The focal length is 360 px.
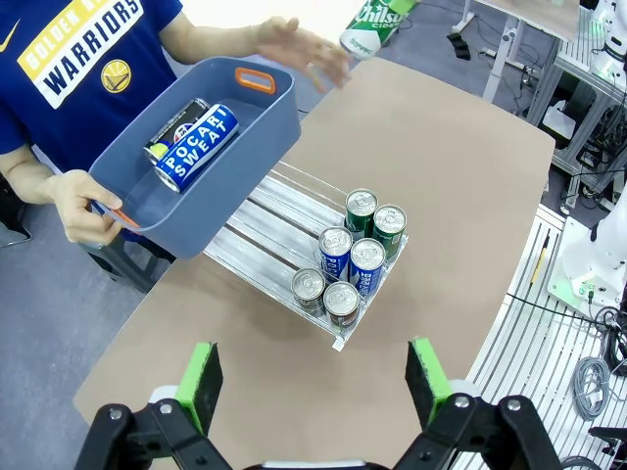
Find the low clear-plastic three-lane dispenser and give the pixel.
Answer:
(257, 228)

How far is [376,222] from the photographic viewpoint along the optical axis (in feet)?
1.763

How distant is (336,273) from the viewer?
56.8 centimetres

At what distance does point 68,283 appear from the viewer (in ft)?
5.435

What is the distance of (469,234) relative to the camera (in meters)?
0.668

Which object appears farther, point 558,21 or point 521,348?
point 558,21

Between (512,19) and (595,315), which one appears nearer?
(595,315)

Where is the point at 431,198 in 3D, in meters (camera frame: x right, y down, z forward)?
(0.246, -0.083, 0.711)

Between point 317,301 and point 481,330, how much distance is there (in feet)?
1.029

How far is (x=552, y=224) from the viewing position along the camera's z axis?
31.85 inches

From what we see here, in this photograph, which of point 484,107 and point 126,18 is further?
point 484,107

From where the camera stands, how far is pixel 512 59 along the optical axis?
2.192m

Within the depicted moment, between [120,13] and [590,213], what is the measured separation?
2.244m

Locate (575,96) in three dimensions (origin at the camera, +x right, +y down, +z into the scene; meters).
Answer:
(1.509, -0.817, 1.521)

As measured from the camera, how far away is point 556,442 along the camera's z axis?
22.19 inches

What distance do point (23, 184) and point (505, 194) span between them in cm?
96.3

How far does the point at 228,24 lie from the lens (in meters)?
1.122

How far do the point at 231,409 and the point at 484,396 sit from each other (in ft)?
1.689
